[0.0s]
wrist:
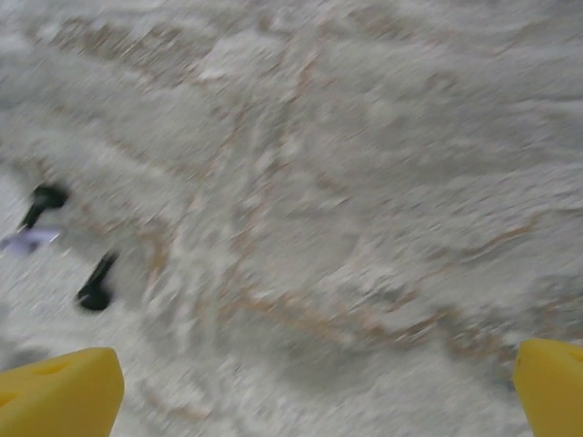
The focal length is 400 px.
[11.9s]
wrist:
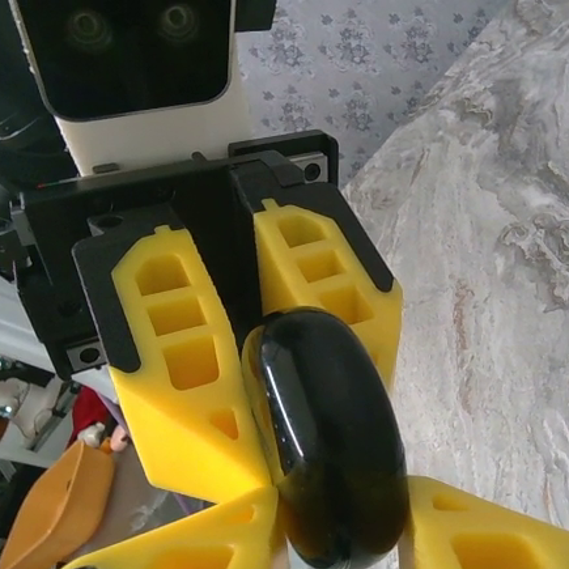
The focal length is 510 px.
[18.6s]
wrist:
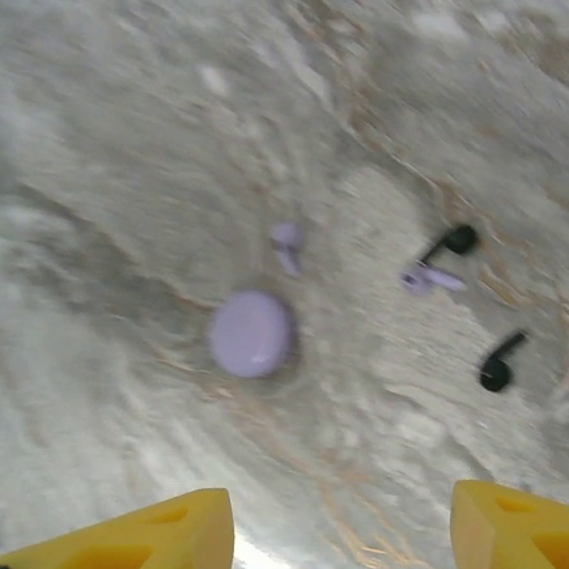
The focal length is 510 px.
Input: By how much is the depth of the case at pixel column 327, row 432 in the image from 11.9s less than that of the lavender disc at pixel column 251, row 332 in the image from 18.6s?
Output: 0.205 metres.
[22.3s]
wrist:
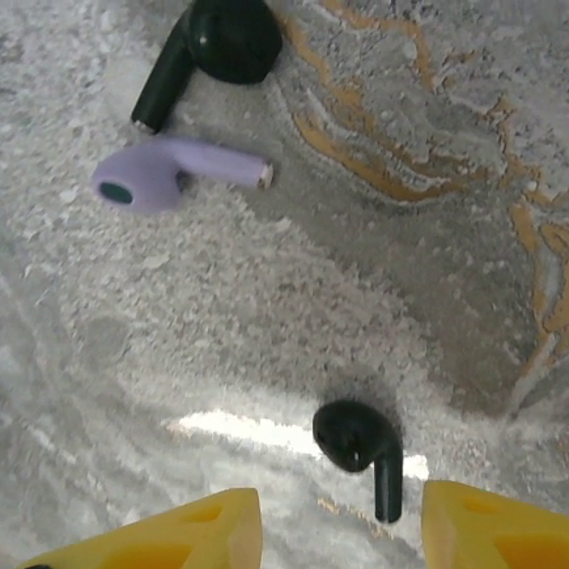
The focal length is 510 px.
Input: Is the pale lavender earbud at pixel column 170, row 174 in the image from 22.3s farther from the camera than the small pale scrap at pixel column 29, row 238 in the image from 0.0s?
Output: No.
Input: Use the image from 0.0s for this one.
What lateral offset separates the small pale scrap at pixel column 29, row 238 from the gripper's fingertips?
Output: 0.171 metres to the left.
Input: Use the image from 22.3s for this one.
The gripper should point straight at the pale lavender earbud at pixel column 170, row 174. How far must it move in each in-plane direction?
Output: 0.033 metres to the left, 0.054 metres up.
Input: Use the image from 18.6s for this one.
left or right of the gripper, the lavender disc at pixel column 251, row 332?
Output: Left.
